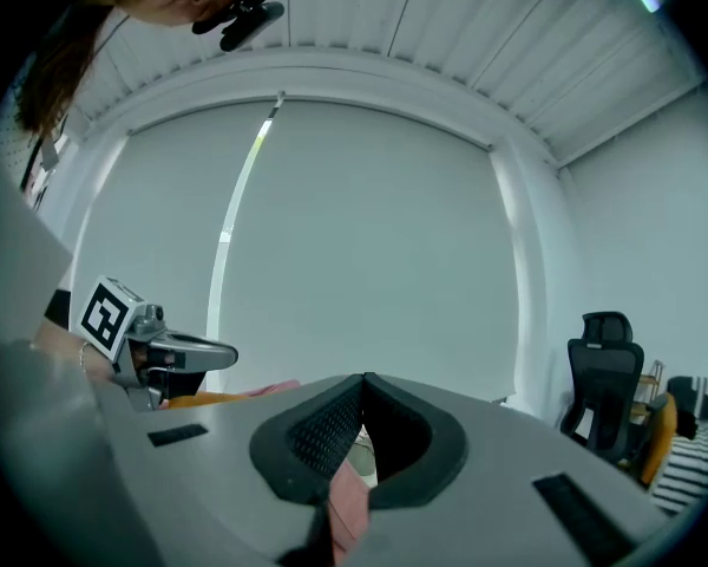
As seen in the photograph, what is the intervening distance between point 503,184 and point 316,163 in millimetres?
1472

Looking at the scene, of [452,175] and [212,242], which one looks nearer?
[212,242]

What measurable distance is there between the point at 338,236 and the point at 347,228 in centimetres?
6.4

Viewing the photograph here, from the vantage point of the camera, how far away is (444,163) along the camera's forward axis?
1032 mm

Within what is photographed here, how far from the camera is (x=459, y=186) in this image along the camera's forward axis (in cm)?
102.2

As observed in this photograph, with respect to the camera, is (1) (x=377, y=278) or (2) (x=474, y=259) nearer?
(1) (x=377, y=278)

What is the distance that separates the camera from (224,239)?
73.5 centimetres

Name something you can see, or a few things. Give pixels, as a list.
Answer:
- pink strip (347,504)

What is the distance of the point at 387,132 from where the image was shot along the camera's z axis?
0.989 metres

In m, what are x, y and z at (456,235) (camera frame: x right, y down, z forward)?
(0.604, -0.287, 0.947)

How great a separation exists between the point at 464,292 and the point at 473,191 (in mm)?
759

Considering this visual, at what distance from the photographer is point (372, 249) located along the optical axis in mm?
844

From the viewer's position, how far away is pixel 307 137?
0.882 meters

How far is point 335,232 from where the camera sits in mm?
827

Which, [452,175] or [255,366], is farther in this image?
[452,175]

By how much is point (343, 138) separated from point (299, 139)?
0.270 metres

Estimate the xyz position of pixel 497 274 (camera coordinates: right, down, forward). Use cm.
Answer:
(93.3, -6.0, 96.4)

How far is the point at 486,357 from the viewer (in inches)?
33.85
